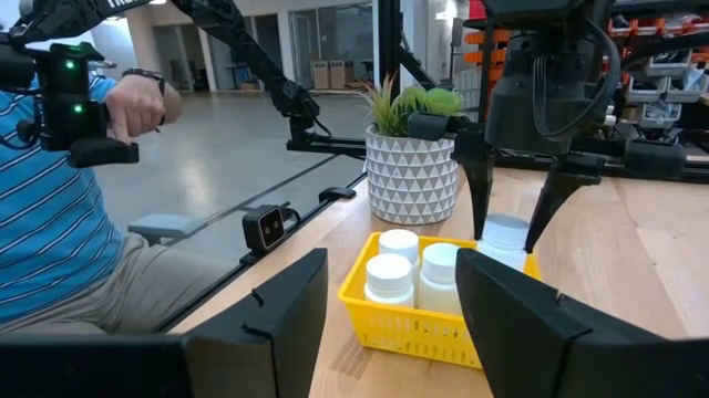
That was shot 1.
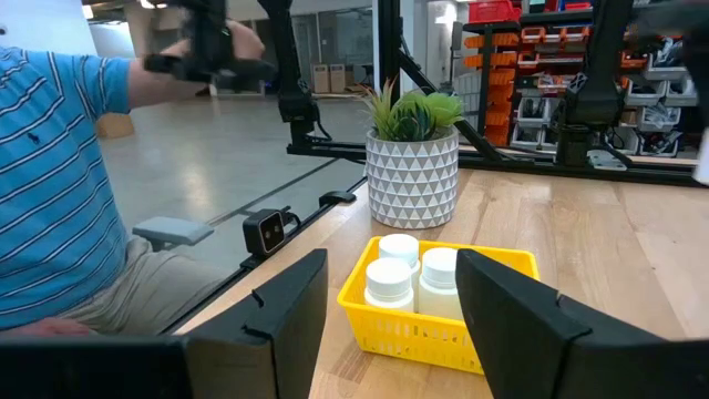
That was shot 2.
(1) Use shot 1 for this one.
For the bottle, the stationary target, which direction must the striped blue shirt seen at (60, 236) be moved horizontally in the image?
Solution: Right
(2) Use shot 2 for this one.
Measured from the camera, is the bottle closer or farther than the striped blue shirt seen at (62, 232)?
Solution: Closer
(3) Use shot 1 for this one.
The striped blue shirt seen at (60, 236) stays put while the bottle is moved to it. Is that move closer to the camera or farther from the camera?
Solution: Farther
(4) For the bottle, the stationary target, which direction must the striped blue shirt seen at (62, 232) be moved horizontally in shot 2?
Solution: Right
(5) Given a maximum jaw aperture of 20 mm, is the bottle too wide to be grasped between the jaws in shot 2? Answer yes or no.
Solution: Yes
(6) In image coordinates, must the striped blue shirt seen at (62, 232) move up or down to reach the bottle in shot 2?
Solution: Down
